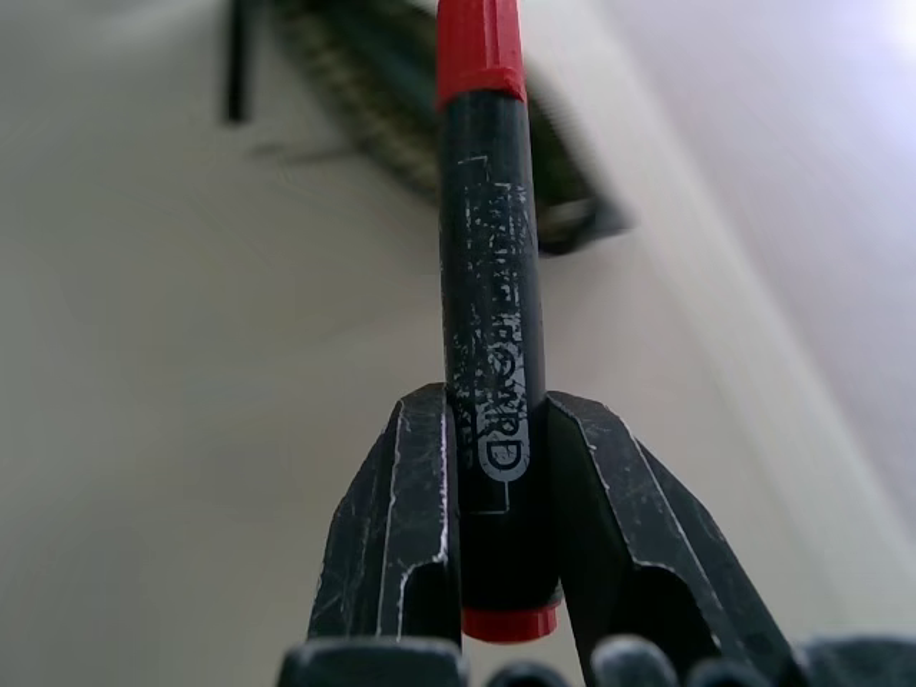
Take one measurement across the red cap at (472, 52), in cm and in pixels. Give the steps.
Actual span ≈ 1.6 cm
Opposite edges: (436, 55), (521, 50)
Apparent span = sqrt((521 - 436)^2 + (55 - 50)^2) = 85 px
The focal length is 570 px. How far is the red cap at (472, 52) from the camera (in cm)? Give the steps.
Depth = focal length * actual span / apparent span = 570 * 1.6 / 85 = 10.7 cm
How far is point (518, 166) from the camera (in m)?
0.101
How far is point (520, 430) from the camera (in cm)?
8.5
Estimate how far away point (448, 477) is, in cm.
6.8
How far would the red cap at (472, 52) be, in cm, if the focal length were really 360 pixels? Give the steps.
Depth = focal length * actual span / apparent span = 360 * 1.6 / 85 = 6.8 cm
